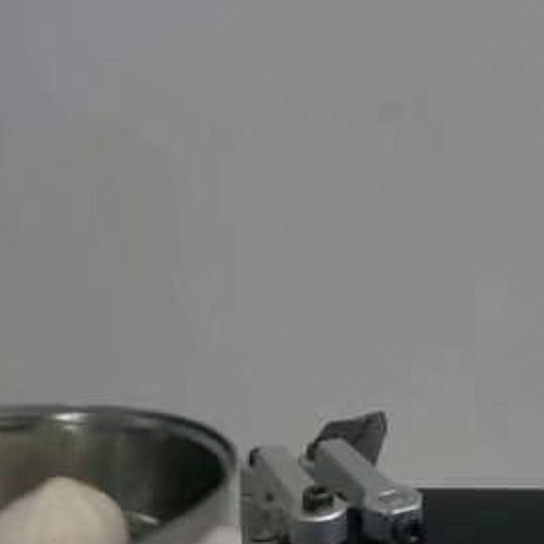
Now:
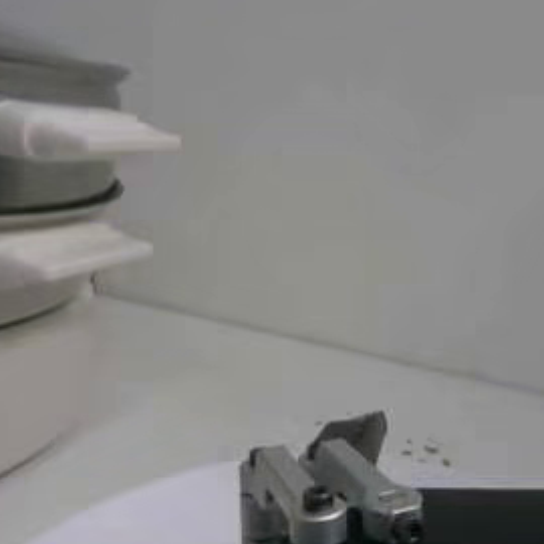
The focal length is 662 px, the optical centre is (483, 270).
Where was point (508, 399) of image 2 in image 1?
out of view
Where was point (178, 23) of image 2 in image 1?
[284, 326]
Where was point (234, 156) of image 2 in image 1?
hidden
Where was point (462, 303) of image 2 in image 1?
out of view
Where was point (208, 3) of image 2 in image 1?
[311, 304]
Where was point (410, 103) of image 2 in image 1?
[523, 380]
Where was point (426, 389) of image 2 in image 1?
out of view
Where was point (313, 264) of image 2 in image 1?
out of view
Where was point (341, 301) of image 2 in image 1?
out of view
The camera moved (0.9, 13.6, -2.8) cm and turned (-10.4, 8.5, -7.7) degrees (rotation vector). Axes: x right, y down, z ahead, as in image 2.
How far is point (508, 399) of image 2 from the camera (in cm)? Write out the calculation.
Match in image 1: out of view, so can't triangulate
Depth by eye ≈ 58.4 cm
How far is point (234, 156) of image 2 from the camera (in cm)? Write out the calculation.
Match in image 1: hidden, so can't triangulate
Depth by eye ≈ 60.4 cm
